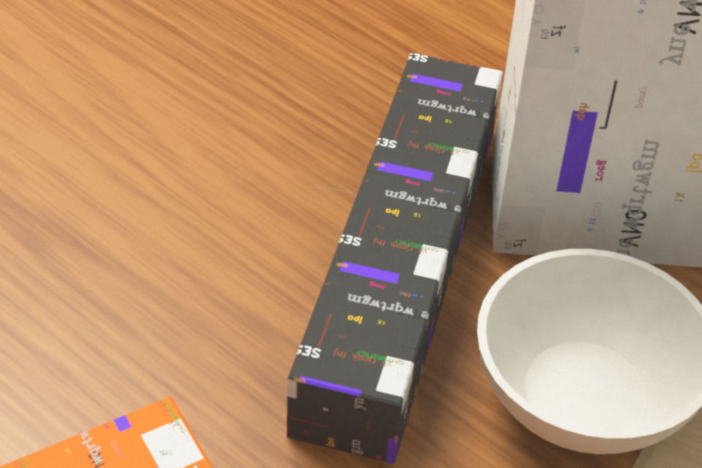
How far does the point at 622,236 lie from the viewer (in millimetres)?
579

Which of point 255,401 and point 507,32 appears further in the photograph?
point 507,32

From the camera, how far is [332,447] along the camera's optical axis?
521 mm

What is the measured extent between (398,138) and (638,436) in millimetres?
162

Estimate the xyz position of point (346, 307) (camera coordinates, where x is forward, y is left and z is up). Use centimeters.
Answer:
(52.1, 0.2, -2.6)

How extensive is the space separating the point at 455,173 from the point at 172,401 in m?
0.154

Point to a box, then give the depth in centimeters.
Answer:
(393, 262), 53.7 centimeters

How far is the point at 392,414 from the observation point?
1.632 ft

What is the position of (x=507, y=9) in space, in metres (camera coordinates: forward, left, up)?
(0.701, -0.076, 0.108)

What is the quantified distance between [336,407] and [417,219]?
0.088 metres

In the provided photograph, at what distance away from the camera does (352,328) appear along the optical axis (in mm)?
515

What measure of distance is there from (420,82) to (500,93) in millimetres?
65

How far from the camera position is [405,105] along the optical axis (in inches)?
23.49

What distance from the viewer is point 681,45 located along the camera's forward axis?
0.508 meters

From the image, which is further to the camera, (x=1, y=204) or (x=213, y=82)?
(x=213, y=82)

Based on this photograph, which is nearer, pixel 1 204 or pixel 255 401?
pixel 255 401

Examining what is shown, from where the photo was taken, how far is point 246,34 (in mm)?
681

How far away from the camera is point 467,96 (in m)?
0.602
